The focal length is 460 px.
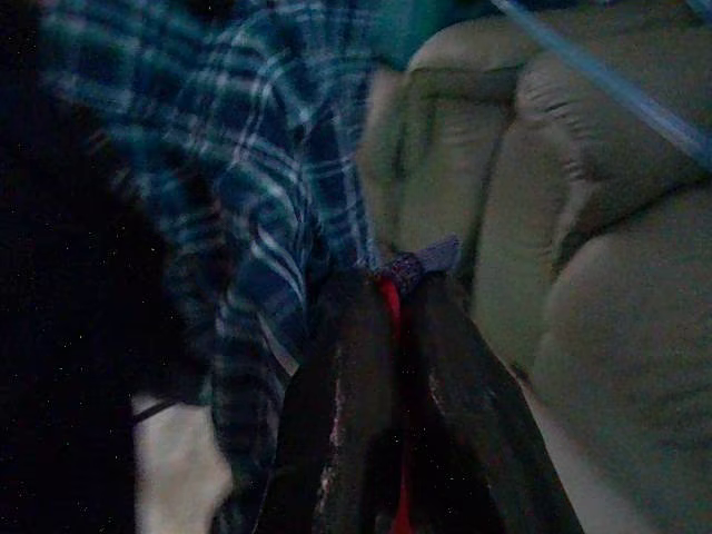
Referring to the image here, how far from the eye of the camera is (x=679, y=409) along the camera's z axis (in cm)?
48.2

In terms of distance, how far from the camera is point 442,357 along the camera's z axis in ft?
0.216

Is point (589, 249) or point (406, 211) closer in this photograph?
point (589, 249)

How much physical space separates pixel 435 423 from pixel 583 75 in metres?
0.607

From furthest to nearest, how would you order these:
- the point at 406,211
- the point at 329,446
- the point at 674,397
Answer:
the point at 406,211, the point at 674,397, the point at 329,446

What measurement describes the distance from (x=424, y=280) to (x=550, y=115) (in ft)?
1.747

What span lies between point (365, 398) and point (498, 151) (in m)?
0.662

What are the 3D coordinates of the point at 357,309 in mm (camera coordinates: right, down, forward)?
(0, 7, 73)

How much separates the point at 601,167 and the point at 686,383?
247 mm

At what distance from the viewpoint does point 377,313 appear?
0.074 m

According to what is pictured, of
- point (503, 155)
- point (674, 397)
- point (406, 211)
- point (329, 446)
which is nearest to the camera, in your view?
point (329, 446)

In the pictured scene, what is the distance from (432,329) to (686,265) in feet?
1.766

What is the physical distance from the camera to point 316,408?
2.38 inches

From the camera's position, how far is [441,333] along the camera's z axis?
7.0cm

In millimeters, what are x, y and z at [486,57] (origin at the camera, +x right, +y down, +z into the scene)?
(176, -292, 628)

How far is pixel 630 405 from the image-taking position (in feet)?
1.770

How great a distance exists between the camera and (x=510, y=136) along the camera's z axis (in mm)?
619

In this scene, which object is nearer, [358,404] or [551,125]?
[358,404]

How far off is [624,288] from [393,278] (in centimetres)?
51.4

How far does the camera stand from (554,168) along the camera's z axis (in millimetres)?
552

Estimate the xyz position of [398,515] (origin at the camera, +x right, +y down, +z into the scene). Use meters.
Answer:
(0.006, 0.037, 0.067)

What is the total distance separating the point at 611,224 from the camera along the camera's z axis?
0.545 m
